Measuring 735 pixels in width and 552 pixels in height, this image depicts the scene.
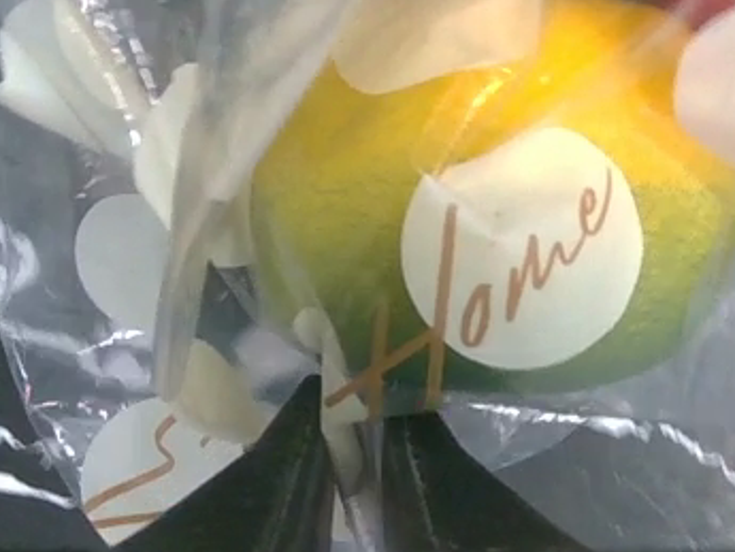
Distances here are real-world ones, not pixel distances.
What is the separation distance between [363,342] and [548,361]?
0.025 meters

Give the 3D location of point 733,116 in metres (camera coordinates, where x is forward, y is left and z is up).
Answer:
(0.127, -0.050, 0.022)

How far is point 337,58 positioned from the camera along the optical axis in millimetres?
123

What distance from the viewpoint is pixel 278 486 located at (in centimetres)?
9.7

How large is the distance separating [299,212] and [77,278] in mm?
81

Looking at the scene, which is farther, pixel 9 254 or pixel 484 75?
pixel 9 254

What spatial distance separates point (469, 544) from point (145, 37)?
0.112 metres

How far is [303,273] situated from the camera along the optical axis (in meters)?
0.123

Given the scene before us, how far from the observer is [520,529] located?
85 mm

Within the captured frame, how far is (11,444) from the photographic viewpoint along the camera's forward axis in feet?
0.633

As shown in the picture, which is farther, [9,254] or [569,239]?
[9,254]

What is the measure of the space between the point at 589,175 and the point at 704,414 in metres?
0.089

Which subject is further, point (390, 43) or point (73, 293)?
point (73, 293)

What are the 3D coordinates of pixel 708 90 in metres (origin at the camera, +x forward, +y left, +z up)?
(0.126, -0.046, 0.025)

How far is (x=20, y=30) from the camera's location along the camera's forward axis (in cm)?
16.7

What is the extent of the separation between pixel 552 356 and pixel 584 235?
17mm

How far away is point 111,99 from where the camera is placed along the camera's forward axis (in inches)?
6.36

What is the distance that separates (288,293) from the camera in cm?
12.6

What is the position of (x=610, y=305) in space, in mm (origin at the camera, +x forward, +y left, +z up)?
(120, -32, -4)

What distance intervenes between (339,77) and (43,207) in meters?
0.086

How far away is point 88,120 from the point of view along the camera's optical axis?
0.167 metres
